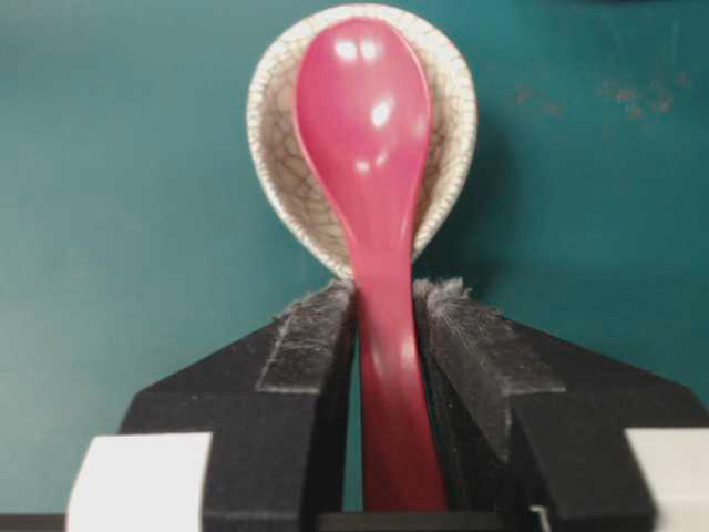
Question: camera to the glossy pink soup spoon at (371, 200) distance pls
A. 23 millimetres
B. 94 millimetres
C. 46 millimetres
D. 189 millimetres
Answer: D

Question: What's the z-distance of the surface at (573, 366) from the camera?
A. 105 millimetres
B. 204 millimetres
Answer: A

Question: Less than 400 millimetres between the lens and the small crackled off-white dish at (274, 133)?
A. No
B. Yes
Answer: B

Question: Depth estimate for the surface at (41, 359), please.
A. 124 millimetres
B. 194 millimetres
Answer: B

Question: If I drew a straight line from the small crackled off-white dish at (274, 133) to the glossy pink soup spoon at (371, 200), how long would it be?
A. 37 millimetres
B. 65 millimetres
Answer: A

